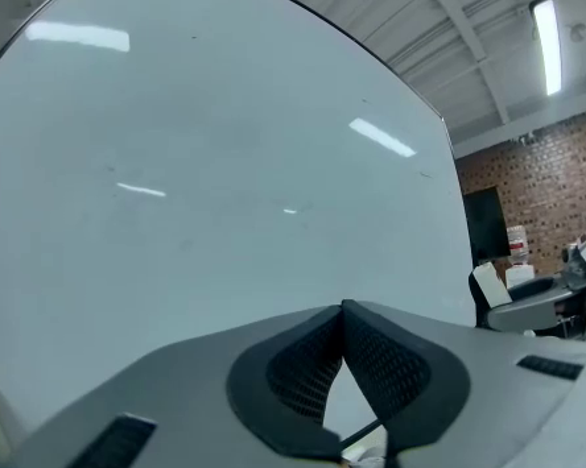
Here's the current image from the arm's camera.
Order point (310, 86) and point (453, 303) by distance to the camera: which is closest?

That's point (310, 86).

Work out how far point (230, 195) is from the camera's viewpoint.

8.3 inches or so.

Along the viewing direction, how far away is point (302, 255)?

9.5 inches or so.

